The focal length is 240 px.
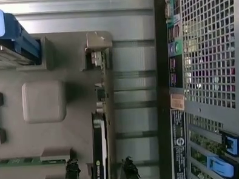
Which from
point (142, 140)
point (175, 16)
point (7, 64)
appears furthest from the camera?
point (142, 140)

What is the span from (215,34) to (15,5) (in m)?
0.23

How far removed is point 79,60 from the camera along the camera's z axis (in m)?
0.30

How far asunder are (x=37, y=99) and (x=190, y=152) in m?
0.22

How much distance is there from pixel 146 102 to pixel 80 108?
86mm

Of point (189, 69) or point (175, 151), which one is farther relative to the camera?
point (175, 151)

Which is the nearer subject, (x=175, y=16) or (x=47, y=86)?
(x=47, y=86)

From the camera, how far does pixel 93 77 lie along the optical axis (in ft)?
0.99

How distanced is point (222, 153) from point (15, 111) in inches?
9.01

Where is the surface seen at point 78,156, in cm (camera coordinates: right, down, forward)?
(-5.3, 8.6, 30.1)

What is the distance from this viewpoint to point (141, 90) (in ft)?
1.04

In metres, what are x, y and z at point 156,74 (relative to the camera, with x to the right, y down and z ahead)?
(0.045, -0.018, 0.304)

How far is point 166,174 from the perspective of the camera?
0.31m

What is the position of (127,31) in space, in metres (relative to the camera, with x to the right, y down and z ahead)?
(0.009, -0.073, 0.312)

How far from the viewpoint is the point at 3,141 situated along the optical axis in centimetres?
27.9

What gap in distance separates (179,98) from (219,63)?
83mm

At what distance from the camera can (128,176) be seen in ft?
0.43

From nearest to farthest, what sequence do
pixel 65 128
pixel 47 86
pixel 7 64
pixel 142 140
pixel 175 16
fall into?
pixel 47 86 < pixel 7 64 < pixel 175 16 < pixel 65 128 < pixel 142 140

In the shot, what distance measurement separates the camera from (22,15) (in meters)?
0.29

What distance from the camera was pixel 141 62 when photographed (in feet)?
1.04

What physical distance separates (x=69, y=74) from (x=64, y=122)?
60 millimetres

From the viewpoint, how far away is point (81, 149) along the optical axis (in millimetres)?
302

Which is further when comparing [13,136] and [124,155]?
[124,155]
